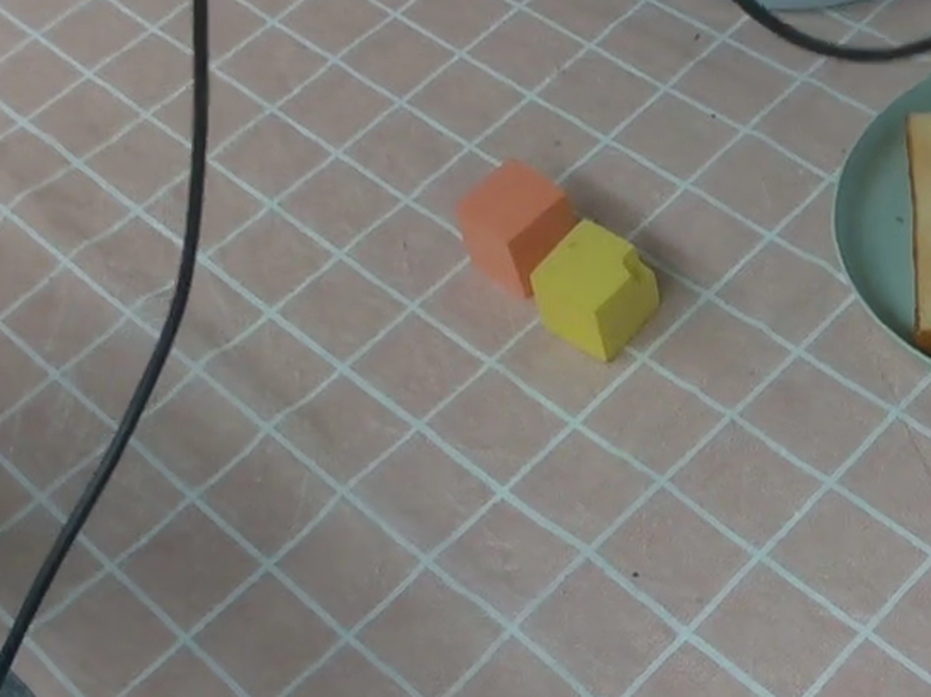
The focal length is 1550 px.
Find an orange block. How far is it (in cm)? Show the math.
Location: (511, 216)
Opposite edges: (481, 270), (544, 176)
Span in pixels = √((544 − 481)² + (270 − 176)²) = 113 px
Actual span ≈ 4.8 cm
Depth = focal length × actual span ÷ span in pixels = 1550 × 4.8 ÷ 113 = 65.8 cm
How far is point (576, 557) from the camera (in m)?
0.573
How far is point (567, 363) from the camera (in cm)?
62.4
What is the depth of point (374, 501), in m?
0.599
